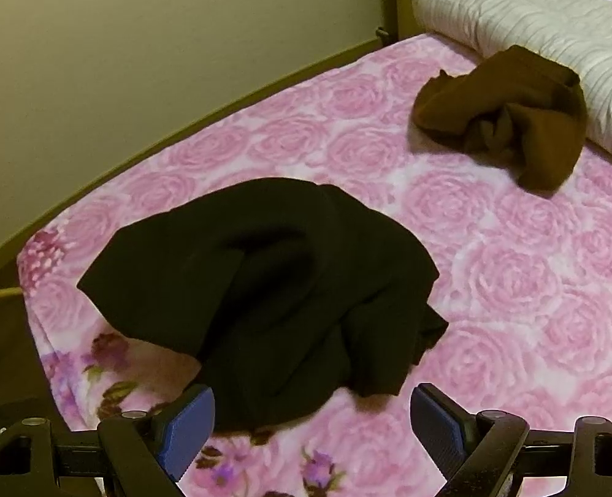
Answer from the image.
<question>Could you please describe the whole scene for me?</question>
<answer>The view shows a bed with a pink floral cover next to a plain wall, with white bedding at the upper right. A crumpled black cloth and a bunched brown cloth are lying on the cover. Two gripper fingers with blue pads reach in from the bottom of the picture.</answer>
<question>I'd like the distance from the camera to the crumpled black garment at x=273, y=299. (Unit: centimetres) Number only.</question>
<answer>44.1</answer>
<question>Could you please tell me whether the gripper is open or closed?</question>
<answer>It is open.</answer>
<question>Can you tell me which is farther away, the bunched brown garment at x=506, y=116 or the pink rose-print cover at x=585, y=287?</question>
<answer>bunched brown garment</answer>
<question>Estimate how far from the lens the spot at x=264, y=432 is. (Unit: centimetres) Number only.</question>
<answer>43.5</answer>
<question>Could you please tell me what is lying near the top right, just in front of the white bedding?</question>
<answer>A crumpled brown cloth.</answer>
